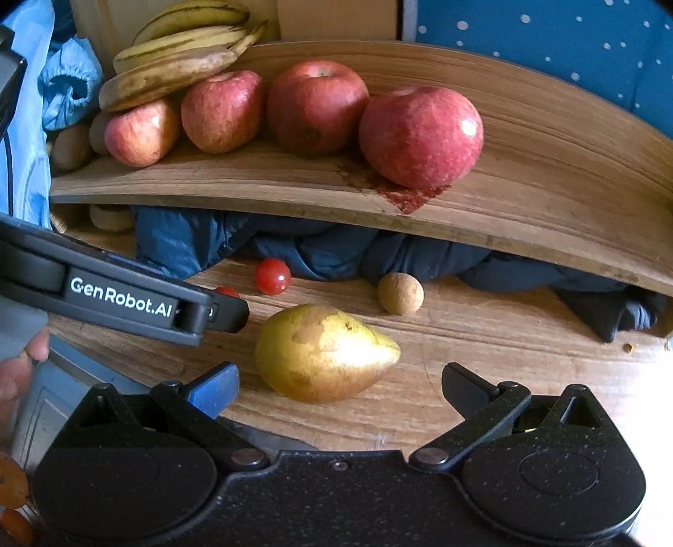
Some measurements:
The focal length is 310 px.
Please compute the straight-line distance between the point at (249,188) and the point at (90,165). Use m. roughly 0.221 metres
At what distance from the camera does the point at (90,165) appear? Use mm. roughly 231 millimetres
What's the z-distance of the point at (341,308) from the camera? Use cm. roughly 20.8 centimetres
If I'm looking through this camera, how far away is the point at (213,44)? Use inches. roughly 6.4 inches
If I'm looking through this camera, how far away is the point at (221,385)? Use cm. roughly 10.7 centimetres
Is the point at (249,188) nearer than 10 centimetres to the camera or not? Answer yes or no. no
